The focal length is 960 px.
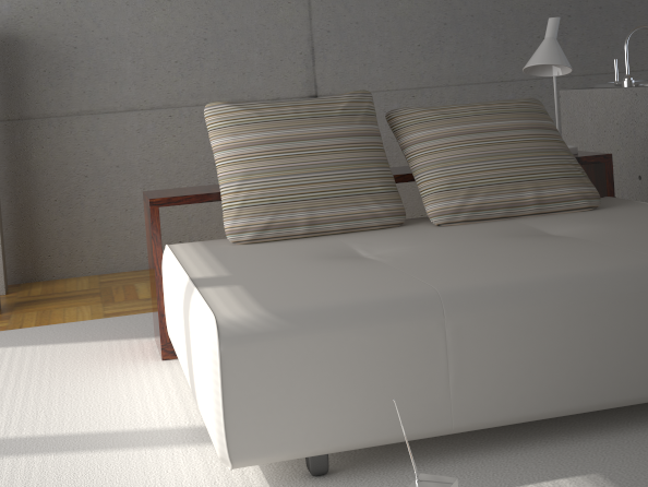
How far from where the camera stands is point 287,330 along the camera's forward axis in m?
2.78

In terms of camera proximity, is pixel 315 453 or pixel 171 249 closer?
pixel 315 453

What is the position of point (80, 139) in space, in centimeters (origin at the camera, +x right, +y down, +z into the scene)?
(-164, -70, 640)

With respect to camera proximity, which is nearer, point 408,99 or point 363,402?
point 363,402

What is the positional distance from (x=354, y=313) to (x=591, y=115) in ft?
11.8

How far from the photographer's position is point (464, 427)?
9.71 feet

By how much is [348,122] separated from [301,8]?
104 inches

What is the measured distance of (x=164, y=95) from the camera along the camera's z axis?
6.50m

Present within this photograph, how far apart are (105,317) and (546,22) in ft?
13.0

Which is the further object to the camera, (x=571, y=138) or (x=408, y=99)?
(x=408, y=99)

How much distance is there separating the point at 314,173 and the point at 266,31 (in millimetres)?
2809

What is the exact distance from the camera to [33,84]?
628 cm

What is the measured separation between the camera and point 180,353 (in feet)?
12.1

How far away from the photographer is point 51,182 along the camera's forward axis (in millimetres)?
6397

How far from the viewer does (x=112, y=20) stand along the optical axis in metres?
6.35

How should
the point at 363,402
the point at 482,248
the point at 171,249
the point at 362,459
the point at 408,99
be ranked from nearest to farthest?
the point at 363,402, the point at 362,459, the point at 482,248, the point at 171,249, the point at 408,99

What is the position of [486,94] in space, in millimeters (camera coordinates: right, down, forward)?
(1197, -1098, 7089)

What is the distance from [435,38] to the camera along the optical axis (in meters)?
6.94

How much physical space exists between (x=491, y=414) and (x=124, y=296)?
3.28 m

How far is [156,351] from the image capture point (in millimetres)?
4491

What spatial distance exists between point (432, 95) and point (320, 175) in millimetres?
3104

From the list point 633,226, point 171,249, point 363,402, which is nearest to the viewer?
point 363,402

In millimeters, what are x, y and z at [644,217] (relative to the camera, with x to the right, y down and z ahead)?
(1294, -108, 3969)
